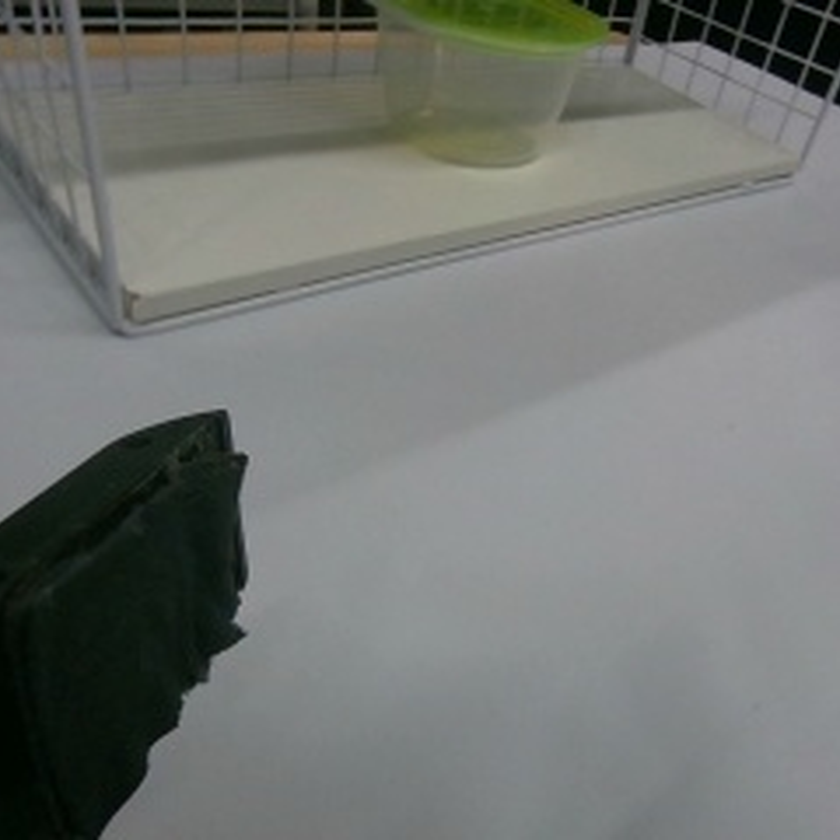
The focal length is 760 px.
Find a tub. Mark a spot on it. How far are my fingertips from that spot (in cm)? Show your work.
Where the fingertips would meet: pixel (596, 470), depth ≈ 11.4 cm
Tub: pixel (484, 78), depth ≈ 31.9 cm
Forward = object depth − fingertip depth = 31.9 − 11.4 = 20.5 cm
Right of the fingertips ≈ -3.0 cm
Down from the fingertips ≈ -15.1 cm
Total distance = √(forward² + right² + down²) = √(20.5² + (-3.0)² + (-15.1)²) = 25.6 cm
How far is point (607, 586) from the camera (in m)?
0.203
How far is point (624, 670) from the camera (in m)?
0.185
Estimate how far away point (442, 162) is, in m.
0.350
